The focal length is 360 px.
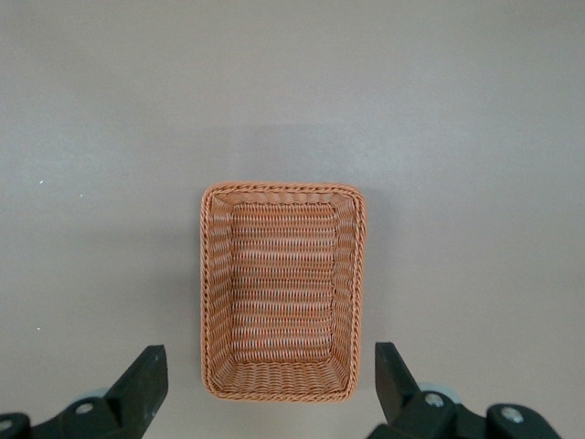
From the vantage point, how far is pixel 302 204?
0.576 meters

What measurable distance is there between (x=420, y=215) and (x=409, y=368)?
10.34 inches

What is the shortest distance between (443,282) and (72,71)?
0.698 metres

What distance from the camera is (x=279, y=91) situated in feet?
1.851

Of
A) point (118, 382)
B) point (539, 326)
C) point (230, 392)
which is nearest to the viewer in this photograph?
point (118, 382)

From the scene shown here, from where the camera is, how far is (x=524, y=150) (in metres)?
0.565

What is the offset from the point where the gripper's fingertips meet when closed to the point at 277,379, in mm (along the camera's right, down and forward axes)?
(-17, 200, 414)

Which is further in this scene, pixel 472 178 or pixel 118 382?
pixel 472 178

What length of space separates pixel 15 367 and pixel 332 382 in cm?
54.8

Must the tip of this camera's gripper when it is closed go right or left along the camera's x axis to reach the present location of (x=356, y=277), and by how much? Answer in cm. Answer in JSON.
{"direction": "right", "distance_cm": 10.4}

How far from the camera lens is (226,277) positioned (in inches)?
22.84

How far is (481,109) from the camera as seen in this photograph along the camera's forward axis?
0.561 m

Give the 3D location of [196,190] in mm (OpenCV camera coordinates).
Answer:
(-160, -50, 581)

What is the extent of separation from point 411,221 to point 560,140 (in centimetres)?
27.0

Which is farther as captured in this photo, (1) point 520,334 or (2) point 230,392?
(1) point 520,334

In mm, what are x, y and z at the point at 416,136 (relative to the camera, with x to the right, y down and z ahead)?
(196, -135, 567)

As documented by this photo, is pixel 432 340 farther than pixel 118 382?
Yes

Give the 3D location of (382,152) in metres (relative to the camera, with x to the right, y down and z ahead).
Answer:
(0.142, -0.111, 0.571)

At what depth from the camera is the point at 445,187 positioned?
574 mm

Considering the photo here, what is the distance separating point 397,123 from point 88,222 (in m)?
0.534

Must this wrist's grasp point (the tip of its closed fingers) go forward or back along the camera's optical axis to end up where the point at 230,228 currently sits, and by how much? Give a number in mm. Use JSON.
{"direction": "forward", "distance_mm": 414}

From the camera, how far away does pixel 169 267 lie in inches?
23.34

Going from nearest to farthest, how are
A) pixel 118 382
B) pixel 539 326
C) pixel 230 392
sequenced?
pixel 118 382 < pixel 230 392 < pixel 539 326

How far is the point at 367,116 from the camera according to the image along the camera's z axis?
56.6 centimetres

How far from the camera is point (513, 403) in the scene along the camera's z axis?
1.984ft

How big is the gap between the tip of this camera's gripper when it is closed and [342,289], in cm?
41.6

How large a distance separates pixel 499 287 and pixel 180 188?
0.555m
